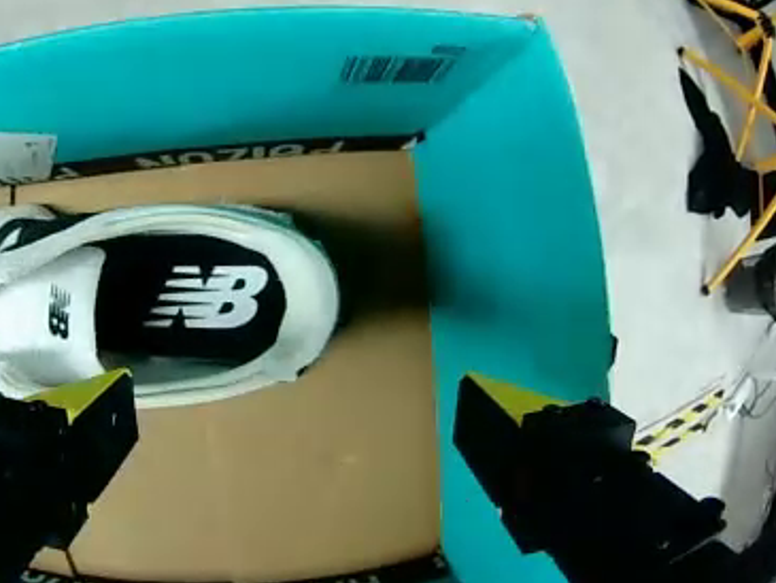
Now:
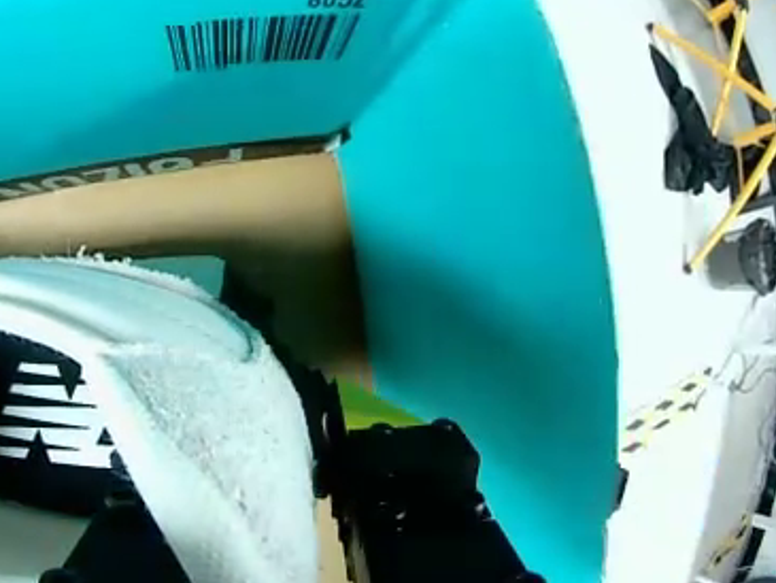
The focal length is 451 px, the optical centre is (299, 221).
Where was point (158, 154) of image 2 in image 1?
[279, 140]
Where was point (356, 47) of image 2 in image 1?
[449, 79]
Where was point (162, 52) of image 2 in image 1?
[325, 73]
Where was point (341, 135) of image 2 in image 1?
[417, 137]
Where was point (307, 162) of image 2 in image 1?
[388, 157]
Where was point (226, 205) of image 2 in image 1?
[324, 186]
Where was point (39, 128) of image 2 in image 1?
[210, 114]
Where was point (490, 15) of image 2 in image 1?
[530, 70]
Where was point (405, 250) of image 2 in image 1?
[465, 222]
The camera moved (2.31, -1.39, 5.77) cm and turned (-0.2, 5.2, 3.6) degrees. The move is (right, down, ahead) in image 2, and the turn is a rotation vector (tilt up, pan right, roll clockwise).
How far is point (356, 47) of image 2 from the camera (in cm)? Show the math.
Match in image 1: (449, 79)
Lens distortion: too large to triangulate
Estimated depth ≈ 10.5 cm
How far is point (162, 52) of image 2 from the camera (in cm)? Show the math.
Match in image 1: (325, 73)
Lens distortion: too large to triangulate
Estimated depth ≈ 9.3 cm
